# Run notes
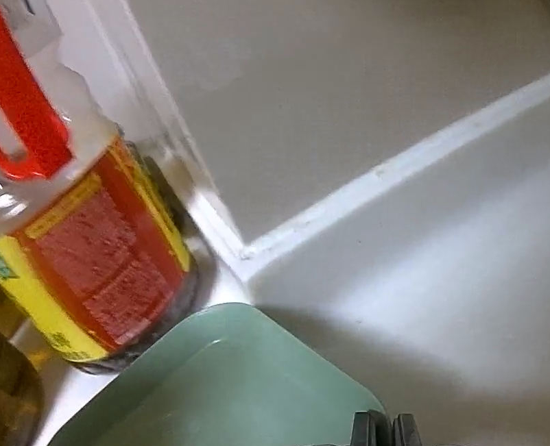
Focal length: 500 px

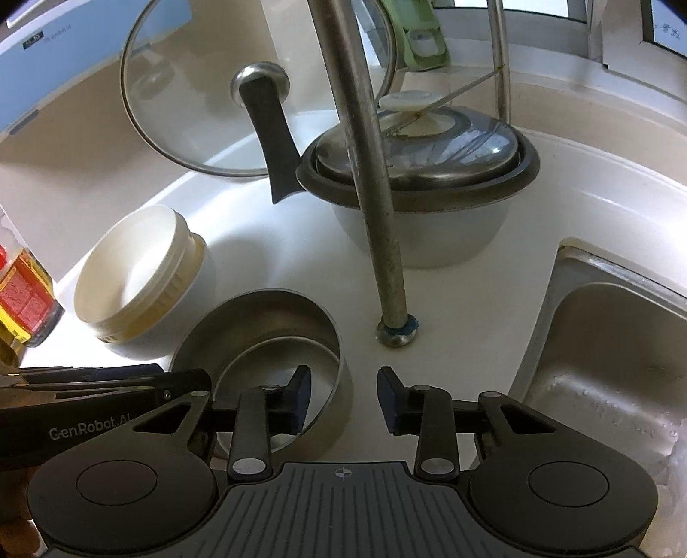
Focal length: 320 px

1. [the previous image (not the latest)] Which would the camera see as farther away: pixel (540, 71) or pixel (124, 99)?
pixel (124, 99)
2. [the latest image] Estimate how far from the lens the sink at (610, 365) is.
273 millimetres
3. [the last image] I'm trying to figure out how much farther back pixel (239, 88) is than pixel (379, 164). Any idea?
142 millimetres
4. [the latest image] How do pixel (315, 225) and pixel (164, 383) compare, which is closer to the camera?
pixel (164, 383)
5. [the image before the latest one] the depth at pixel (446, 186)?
268 millimetres
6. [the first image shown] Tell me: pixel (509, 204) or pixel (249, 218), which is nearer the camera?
pixel (249, 218)
